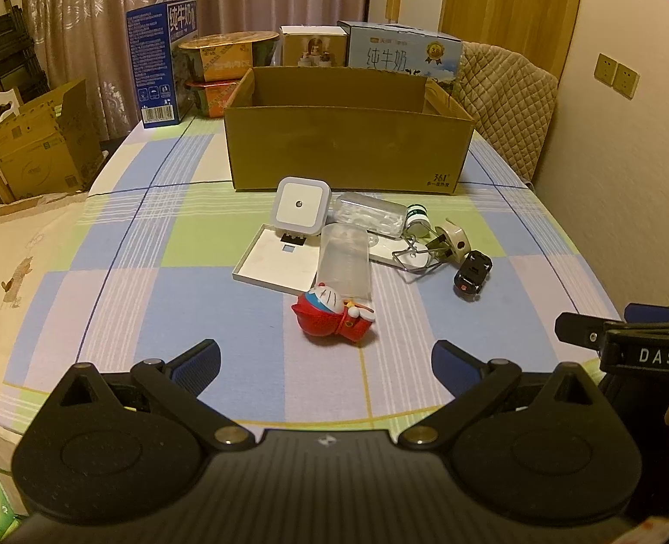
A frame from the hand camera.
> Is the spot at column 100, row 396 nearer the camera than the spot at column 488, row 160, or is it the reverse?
The spot at column 100, row 396.
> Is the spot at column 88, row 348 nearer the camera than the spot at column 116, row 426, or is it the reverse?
The spot at column 116, row 426.
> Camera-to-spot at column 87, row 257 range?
13.3 inches.
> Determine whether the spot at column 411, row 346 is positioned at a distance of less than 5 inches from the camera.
No.
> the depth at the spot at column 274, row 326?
12.0 inches.
